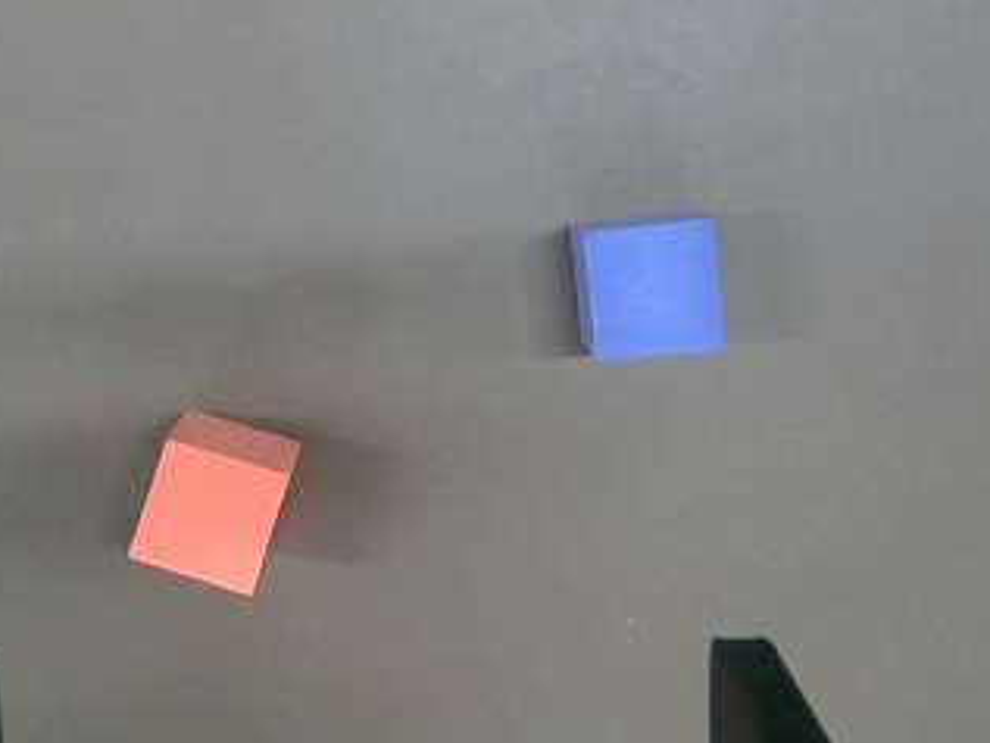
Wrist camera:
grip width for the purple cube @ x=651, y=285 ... 6.5 centimetres
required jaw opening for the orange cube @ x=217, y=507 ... 6.0 centimetres
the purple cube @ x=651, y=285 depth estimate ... 54.0 centimetres
